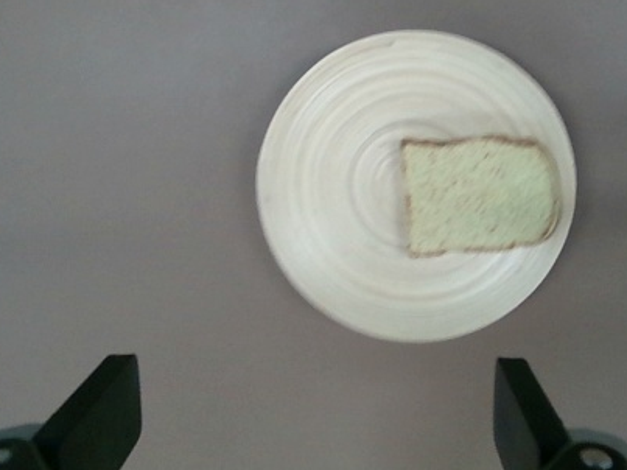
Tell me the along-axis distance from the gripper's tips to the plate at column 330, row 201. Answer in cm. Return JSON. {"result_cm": 44.9}
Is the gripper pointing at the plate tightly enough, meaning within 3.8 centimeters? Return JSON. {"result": true}
